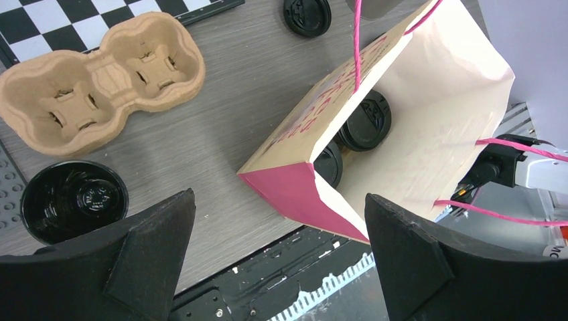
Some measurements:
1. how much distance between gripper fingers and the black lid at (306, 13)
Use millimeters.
It measures 444 mm.
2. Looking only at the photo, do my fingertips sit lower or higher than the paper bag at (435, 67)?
The fingertips are lower in the photo.
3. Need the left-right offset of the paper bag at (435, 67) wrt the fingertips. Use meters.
Close to 0.168 m right.
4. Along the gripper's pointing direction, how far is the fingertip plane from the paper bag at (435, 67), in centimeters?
Approximately 20.0 cm.
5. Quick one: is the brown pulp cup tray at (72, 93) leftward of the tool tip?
yes
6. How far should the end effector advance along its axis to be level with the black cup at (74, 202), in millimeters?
That'd be 100 mm.
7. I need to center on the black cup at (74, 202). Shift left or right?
Easy: left.
